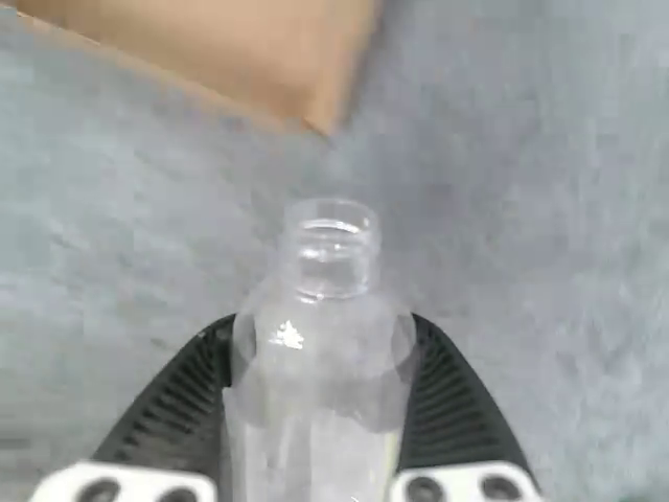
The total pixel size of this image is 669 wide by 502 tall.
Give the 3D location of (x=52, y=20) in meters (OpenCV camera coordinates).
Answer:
(-0.121, -0.097, 0.196)

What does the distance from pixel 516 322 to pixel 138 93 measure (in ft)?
0.705

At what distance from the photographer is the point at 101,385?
8.63 inches

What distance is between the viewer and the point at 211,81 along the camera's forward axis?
208 mm

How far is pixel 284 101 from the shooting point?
0.698ft

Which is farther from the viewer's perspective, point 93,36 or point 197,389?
point 93,36

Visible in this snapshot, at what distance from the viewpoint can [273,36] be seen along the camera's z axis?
0.210m

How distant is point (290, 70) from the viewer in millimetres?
215

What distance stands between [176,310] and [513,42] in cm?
20.3

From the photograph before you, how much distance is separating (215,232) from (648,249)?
0.230 meters

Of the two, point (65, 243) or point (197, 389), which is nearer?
point (197, 389)

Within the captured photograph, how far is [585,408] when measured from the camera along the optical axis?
0.271 meters

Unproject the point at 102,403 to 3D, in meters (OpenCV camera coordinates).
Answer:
(-0.112, 0.070, 0.220)

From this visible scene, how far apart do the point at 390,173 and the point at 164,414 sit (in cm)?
16.1

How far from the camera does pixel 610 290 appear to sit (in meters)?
0.260

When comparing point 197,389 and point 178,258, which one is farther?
point 178,258

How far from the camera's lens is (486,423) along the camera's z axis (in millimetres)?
91
